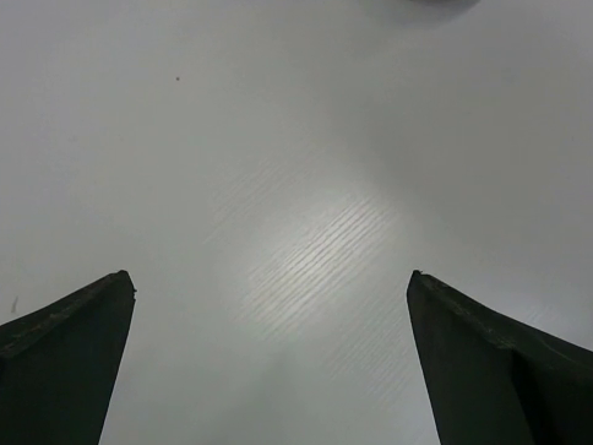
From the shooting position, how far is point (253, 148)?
40.6cm

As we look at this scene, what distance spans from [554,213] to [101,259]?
0.39 meters

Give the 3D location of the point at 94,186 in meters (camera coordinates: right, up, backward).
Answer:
(-0.161, 0.028, -0.381)

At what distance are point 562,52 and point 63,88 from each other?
18.37 inches

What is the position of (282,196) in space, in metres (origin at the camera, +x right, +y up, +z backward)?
(-0.012, 0.021, -0.399)

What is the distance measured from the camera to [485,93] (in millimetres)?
449

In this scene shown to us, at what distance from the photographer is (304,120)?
419 millimetres

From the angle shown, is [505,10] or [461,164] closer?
[461,164]

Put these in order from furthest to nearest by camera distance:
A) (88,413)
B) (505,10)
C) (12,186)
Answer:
(505,10), (12,186), (88,413)

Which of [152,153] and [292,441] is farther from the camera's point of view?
[152,153]

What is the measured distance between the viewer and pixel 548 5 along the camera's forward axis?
483 mm

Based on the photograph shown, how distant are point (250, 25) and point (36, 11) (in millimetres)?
186

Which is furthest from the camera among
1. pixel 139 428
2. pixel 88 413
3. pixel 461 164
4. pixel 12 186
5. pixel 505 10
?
pixel 505 10

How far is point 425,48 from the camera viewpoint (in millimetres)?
452

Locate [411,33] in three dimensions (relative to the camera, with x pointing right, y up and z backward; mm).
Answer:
(108, 178, -454)

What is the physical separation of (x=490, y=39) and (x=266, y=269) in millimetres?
311

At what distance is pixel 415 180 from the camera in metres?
0.42

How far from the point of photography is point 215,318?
0.37 m

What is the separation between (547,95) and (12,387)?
0.50 metres

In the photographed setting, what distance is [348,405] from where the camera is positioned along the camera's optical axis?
0.37 m

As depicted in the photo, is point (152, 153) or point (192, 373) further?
point (152, 153)

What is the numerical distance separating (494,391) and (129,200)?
34.3cm

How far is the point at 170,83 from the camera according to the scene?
1.348 ft
